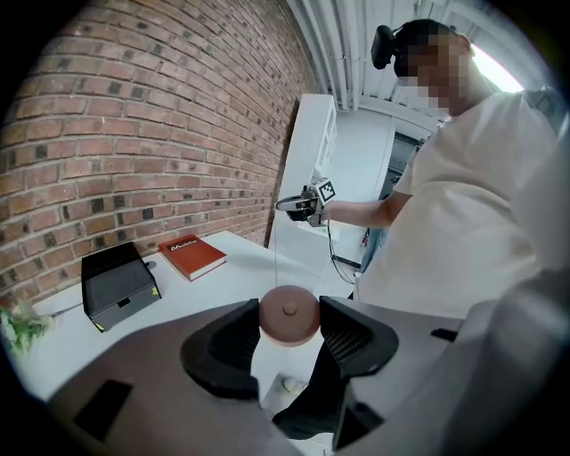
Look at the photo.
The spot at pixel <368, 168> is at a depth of 1.866m.
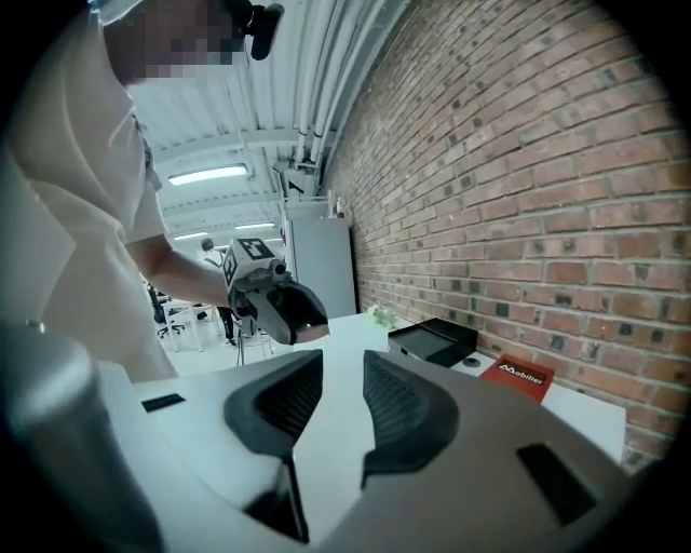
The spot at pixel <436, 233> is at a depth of 0.604m.
